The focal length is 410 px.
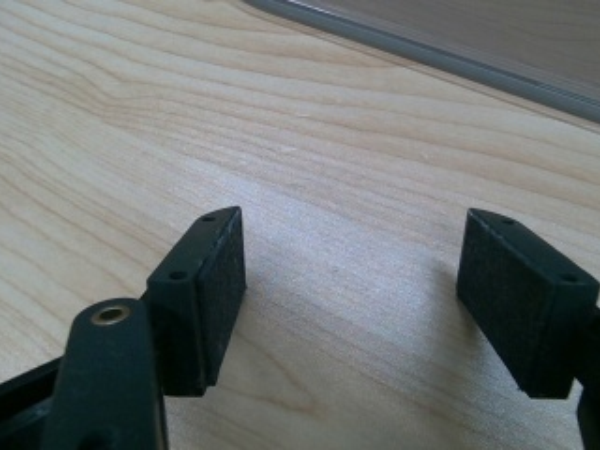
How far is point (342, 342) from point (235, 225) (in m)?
0.04

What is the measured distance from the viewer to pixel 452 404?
0.298 ft

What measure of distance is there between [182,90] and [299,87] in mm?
41

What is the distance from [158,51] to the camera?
0.15m

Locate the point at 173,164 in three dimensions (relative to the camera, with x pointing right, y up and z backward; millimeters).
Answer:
(-39, 19, -128)

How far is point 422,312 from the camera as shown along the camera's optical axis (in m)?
0.10

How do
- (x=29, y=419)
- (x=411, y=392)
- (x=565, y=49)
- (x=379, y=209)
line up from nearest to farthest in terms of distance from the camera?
(x=29, y=419) < (x=411, y=392) < (x=379, y=209) < (x=565, y=49)

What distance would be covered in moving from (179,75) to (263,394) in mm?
112

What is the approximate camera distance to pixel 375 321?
0.332 ft

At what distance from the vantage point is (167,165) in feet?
0.42

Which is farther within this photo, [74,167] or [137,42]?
[137,42]

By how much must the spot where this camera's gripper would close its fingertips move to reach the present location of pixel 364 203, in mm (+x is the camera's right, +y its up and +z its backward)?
(5, 13, -6)

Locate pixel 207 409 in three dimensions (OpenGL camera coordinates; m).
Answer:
(-0.021, -0.042, -0.093)

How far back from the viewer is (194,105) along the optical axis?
14.0cm

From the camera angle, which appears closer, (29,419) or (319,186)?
(29,419)

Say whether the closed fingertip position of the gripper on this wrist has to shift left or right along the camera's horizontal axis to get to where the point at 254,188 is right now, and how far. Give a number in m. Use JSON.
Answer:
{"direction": "left", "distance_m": 0.028}

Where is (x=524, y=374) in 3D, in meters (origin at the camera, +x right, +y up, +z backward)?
(0.039, -0.026, -0.069)

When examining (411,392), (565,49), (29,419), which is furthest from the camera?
(565,49)

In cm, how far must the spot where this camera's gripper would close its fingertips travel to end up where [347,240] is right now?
0.2

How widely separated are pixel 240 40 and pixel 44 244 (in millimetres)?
99

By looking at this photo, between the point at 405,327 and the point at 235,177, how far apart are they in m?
0.07

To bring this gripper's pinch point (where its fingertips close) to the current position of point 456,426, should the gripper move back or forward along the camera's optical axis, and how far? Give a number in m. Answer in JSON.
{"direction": "back", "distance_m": 0.023}

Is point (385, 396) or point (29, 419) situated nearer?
point (29, 419)

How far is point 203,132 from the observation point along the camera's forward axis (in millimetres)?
134

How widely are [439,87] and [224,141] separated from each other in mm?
77

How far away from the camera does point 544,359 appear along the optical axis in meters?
0.07

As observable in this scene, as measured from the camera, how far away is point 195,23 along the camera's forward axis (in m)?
0.16
